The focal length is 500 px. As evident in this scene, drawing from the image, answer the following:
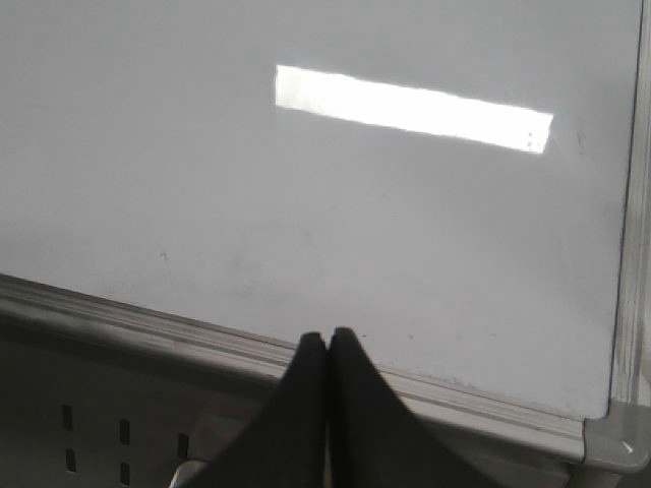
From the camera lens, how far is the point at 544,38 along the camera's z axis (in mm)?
276

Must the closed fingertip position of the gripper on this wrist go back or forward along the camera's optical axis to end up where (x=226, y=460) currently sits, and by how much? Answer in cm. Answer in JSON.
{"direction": "back", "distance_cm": 4.9}

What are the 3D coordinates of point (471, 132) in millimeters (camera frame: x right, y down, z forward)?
(75, -53, 263)

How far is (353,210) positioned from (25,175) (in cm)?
16.7

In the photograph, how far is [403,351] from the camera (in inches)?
9.29

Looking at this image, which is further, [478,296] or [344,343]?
[478,296]

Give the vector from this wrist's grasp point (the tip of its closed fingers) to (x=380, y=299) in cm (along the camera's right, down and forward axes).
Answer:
(2.4, 0.0, 12.5)

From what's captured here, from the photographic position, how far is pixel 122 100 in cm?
26.5

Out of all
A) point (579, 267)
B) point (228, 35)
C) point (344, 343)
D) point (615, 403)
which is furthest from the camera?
point (228, 35)

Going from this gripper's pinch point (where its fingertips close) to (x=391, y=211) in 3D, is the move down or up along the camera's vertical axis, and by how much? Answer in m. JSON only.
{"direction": "up", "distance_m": 0.043}

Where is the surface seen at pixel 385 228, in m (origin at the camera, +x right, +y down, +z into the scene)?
(0.028, -0.003, 0.250)

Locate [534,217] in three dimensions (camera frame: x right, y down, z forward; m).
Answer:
(0.102, -0.008, 0.250)

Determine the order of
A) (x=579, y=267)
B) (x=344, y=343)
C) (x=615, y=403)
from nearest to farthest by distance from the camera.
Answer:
(x=344, y=343) < (x=615, y=403) < (x=579, y=267)

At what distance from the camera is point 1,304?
0.235 metres

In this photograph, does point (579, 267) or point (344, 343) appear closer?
point (344, 343)

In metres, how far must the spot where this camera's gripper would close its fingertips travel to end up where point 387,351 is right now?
0.124

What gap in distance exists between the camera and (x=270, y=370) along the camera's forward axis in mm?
229

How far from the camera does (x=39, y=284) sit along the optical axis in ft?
0.792

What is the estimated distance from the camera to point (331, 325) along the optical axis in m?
0.238

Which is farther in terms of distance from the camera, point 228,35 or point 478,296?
point 228,35

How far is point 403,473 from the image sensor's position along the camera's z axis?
64mm

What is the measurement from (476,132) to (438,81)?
0.116ft

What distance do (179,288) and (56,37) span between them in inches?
6.19

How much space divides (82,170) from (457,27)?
216mm

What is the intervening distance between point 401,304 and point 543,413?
77 mm

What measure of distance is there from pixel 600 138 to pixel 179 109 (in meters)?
0.220

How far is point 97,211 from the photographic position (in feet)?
0.823
